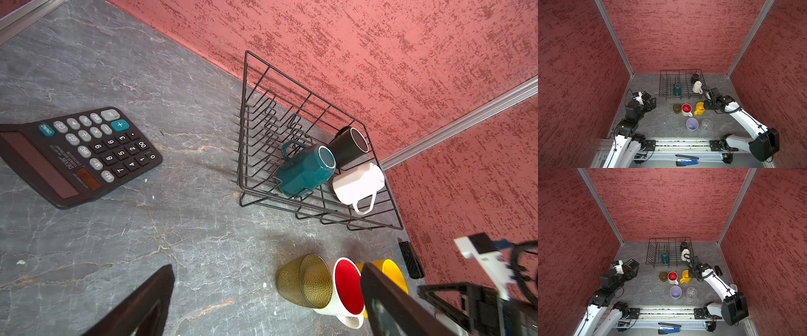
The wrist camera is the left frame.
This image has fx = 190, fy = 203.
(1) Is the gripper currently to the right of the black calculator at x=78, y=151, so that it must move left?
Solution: Yes.
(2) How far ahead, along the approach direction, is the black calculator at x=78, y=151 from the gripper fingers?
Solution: 17.4 cm.
